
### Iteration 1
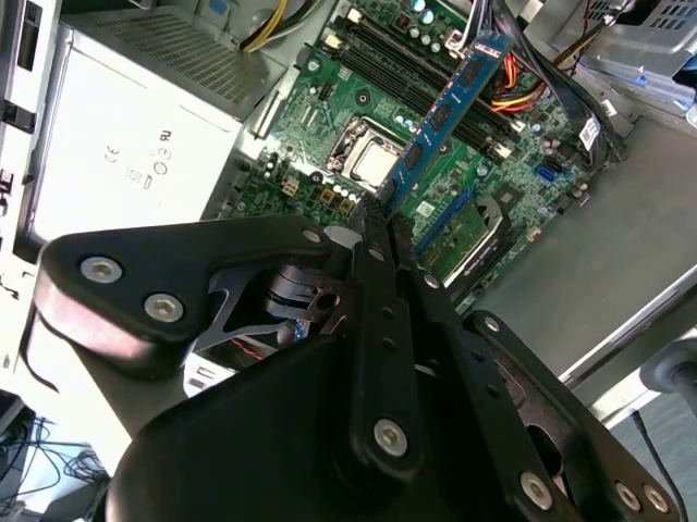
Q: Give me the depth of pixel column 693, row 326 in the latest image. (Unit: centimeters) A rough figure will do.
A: 23

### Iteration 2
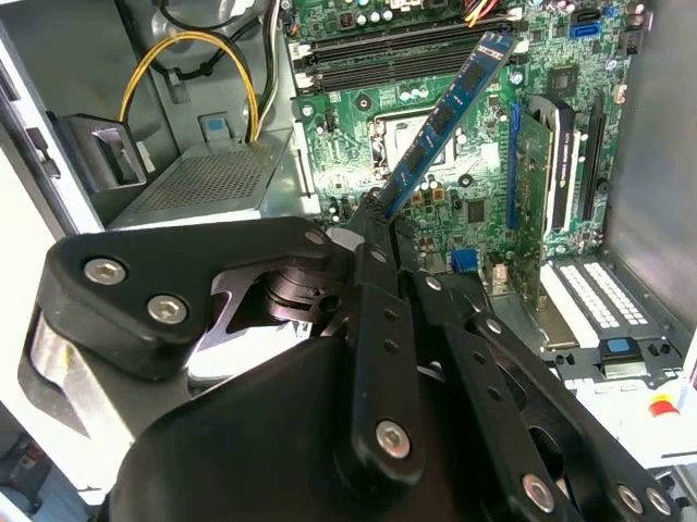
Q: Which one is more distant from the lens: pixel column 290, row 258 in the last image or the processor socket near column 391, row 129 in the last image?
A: processor socket near column 391, row 129 in the last image
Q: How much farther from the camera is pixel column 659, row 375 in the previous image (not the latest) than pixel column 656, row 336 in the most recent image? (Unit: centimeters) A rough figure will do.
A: 18
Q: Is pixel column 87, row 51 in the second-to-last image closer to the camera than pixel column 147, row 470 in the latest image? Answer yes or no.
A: No
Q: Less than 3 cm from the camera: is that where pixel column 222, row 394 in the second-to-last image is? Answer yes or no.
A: No
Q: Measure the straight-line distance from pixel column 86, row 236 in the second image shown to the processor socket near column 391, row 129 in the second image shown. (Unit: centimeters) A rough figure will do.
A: 28
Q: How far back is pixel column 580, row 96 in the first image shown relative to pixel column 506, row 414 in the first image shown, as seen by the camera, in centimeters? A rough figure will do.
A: 18
